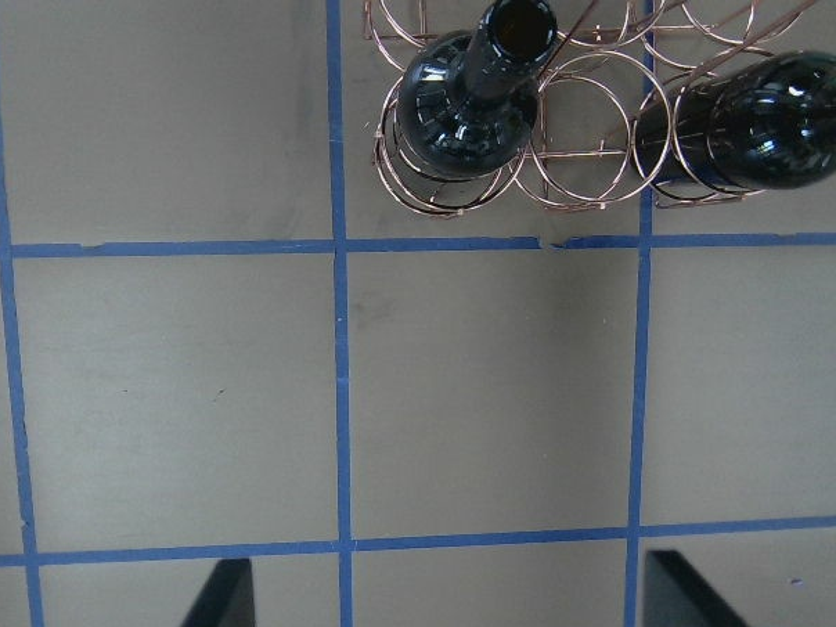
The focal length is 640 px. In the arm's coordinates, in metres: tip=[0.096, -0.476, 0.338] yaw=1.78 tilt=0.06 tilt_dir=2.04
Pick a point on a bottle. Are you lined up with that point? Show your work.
Bottle: pixel (468, 90)
Spot straight below the gripper: (386, 374)
Offset right in the image ≈ 0.030 m
Offset up in the image ≈ 0.154 m
Image right, in the arm's axes = (cos(yaw), sin(yaw)) = (cos(1.78), sin(1.78)) = (-0.208, 0.978)
Image up, in the arm's axes = (-sin(yaw), cos(yaw)) = (-0.978, -0.208)
Move = offset right × image right + offset up × image up = 0.030 × (-0.208, 0.978) + 0.154 × (-0.978, -0.208) = (-0.157, -0.003) m
New position = tip + move = (0.096, -0.476) + (-0.157, -0.003) = (-0.061, -0.479) m
Distance to move = √((-0.157)² + (-0.003)²) = 0.157 m
Lined up (within 0.02 m)? 0.157 ≥ 0.02, so no
